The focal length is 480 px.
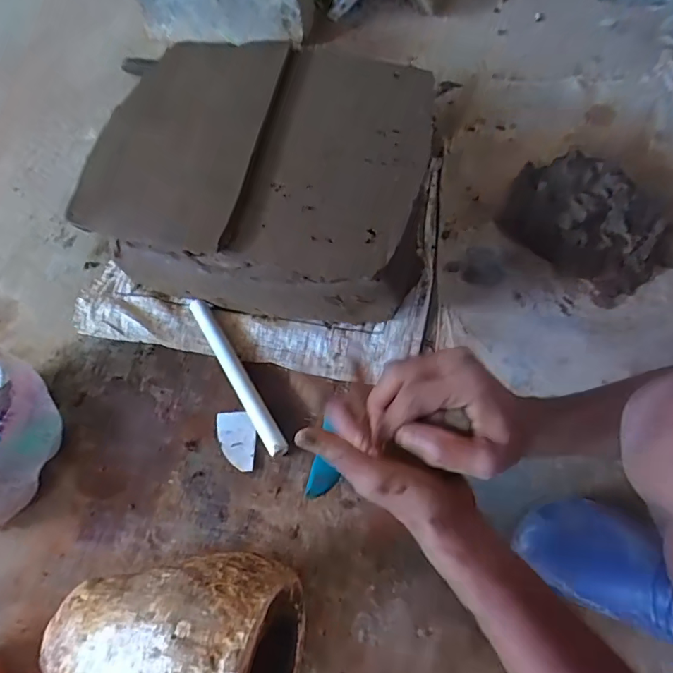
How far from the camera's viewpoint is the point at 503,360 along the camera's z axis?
65.9cm

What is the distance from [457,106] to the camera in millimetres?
939

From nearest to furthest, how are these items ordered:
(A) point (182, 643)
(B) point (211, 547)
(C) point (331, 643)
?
(A) point (182, 643) → (C) point (331, 643) → (B) point (211, 547)

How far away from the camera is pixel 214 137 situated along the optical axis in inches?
27.87

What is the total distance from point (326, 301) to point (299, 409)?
0.15 m

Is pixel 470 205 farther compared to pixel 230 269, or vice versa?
pixel 470 205

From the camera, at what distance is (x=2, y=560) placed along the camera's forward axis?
58.2 centimetres

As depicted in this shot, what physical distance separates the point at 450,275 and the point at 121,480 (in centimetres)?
54.0

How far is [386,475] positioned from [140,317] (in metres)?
0.53

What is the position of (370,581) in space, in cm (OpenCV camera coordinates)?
(4.0, 28.6, 55.7)

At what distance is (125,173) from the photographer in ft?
2.00

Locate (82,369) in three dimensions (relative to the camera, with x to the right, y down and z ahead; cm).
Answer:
(-37.6, 4.8, 70.5)

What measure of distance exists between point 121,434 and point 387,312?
39.8 cm

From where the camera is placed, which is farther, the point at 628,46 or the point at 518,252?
the point at 628,46

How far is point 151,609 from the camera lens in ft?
1.38

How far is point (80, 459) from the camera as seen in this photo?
2.083 feet

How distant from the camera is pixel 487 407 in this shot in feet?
1.09

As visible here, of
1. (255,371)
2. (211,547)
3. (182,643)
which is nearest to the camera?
(182,643)

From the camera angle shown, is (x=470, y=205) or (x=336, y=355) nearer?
(x=336, y=355)

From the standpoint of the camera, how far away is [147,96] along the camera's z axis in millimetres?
678

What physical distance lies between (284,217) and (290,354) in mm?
203

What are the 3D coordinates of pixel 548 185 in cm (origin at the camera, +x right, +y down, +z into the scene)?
(31.2, -22.2, 70.3)

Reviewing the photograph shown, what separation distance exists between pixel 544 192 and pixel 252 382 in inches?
20.03
